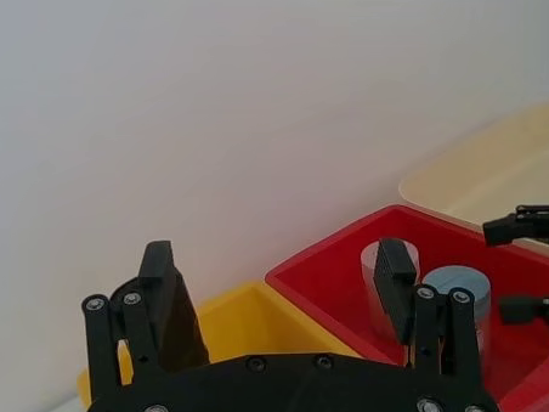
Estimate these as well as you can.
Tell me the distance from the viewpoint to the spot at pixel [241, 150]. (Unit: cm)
approximately 49.7 cm
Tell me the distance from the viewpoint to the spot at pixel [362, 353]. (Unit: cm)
approximately 33.8 cm
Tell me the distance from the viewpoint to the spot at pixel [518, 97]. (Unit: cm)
approximately 74.4 cm
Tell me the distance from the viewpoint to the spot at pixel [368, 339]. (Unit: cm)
approximately 44.4 cm
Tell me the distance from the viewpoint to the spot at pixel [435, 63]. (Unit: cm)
approximately 62.2 cm
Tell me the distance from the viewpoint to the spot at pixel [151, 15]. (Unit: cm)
approximately 41.5 cm
